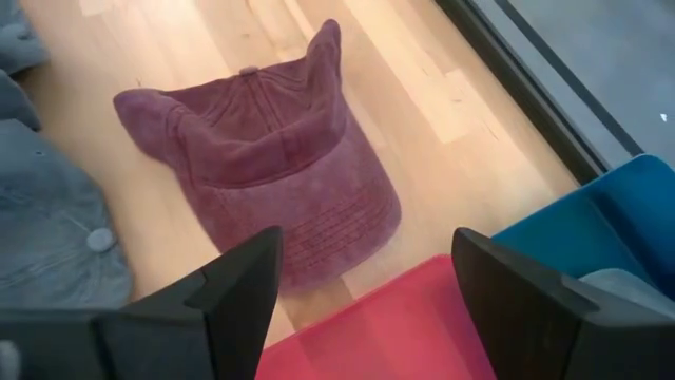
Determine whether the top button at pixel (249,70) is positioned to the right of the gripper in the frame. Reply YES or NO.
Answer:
NO.
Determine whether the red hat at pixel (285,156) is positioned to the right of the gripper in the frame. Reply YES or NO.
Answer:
NO.
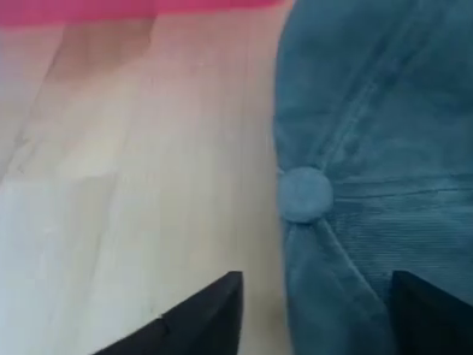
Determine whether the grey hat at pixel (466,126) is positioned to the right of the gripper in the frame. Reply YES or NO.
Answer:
YES.
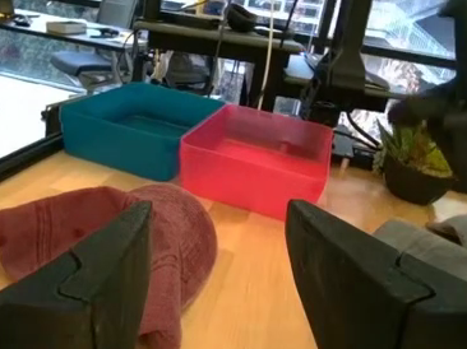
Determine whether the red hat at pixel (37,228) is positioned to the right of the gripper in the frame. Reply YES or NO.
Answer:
NO.
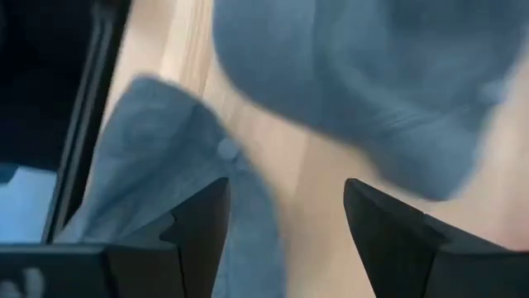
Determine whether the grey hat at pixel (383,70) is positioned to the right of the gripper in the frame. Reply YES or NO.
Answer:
YES.
